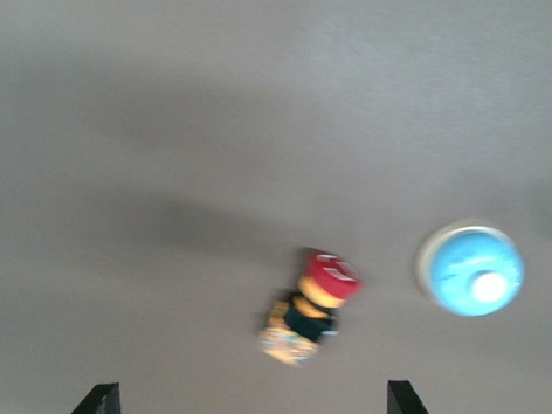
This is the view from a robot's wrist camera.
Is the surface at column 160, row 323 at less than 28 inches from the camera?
Yes.

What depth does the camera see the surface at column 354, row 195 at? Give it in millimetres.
~309 millimetres.

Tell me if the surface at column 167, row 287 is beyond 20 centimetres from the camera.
Yes.

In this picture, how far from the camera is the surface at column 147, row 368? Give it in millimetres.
~347 millimetres.

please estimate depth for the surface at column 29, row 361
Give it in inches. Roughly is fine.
~14 inches.

